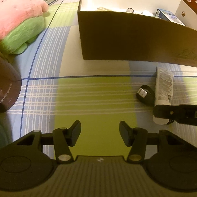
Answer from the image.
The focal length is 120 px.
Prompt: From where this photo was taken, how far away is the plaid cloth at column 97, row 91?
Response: 8.9 inches.

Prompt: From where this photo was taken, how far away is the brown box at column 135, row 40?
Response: 7.5 inches.

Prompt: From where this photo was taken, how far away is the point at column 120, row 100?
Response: 8.7 inches.

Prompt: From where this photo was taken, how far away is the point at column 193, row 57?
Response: 8.5 inches.

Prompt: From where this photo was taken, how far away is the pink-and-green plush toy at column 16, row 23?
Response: 6.8 inches.

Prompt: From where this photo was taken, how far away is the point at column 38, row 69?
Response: 9.4 inches.

